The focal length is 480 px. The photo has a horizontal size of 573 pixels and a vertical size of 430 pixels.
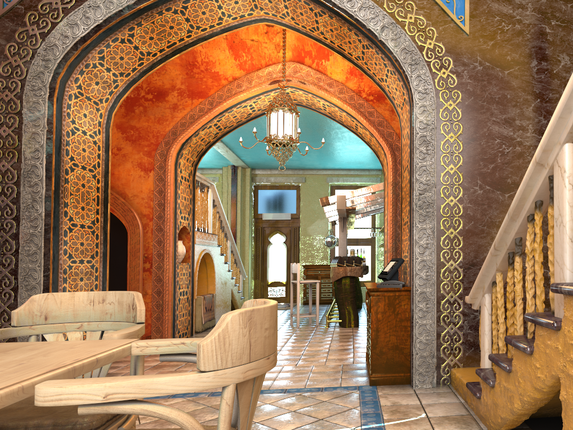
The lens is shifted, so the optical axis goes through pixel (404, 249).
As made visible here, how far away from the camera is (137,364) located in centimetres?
247

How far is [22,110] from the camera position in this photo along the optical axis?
15.4 feet

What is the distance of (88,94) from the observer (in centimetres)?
526

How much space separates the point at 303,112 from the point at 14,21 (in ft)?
18.0

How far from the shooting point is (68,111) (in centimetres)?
497

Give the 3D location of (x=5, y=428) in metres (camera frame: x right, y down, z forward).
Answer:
(-1.60, 0.73, 1.94)

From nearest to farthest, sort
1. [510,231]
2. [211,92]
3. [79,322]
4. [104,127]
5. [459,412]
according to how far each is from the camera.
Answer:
[79,322]
[510,231]
[459,412]
[104,127]
[211,92]

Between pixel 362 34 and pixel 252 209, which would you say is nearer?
pixel 362 34

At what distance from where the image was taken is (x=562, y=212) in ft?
8.29

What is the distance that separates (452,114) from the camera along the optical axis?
514 cm

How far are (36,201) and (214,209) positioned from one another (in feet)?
20.4

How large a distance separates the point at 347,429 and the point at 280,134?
15.5ft

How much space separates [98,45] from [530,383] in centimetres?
532

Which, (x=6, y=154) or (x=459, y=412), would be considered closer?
(x=459, y=412)

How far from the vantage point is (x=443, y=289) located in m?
5.08

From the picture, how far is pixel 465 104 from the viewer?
517 centimetres

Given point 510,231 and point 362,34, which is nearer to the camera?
point 510,231

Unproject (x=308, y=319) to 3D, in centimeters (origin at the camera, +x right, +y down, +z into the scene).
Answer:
(-217, 165, 1120)

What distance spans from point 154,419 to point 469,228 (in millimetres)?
3439

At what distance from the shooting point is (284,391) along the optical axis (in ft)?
16.0

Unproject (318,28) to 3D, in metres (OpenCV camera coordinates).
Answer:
(-1.04, -2.65, 5.71)

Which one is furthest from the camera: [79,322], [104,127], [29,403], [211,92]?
[211,92]

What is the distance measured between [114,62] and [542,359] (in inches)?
217
